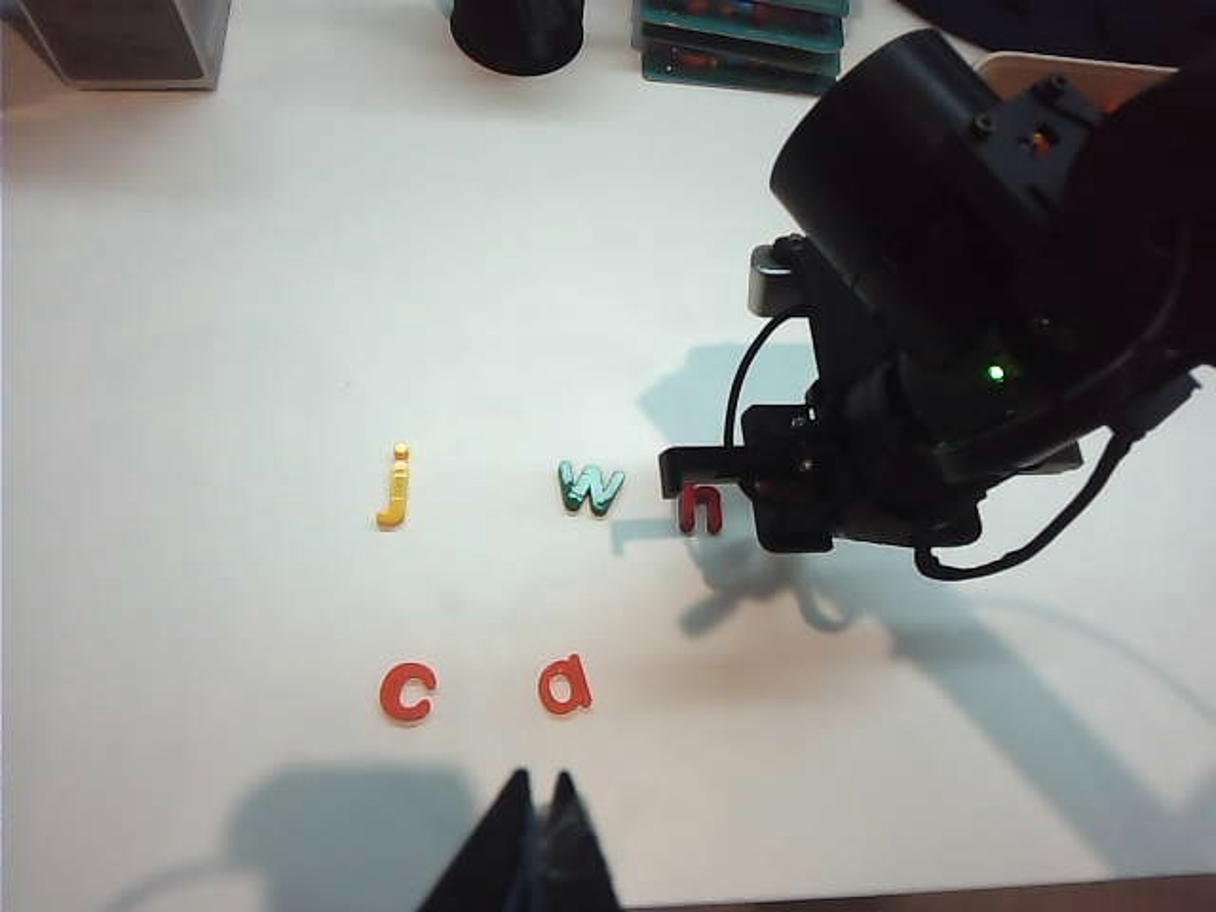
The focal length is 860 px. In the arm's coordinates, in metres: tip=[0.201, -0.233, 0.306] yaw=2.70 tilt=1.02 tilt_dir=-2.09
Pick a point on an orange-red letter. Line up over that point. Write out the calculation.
Orange-red letter: pixel (567, 669)
Spot straight below the gripper: (502, 904)
Error right in the image ≈ 0.019 m
Error up in the image ≈ 0.092 m
Image right, in the arm's axes = (cos(yaw), sin(yaw)) = (cos(2.70), sin(2.70)) = (-0.904, 0.427)
Image up, in the arm's axes = (-sin(yaw), cos(yaw)) = (-0.427, -0.904)
Move = error right · image right + error up · image up = 0.019 · (-0.904, 0.427) + 0.092 · (-0.427, -0.904) = (-0.056, -0.075) m
Target = tip + move = (0.201, -0.233) + (-0.056, -0.075) = (0.145, -0.308) m
Distance to move = √((-0.056)² + (-0.075)²) = 0.094 m
Already lined up (within 0.02 m)? 0.094 ≥ 0.02, so no
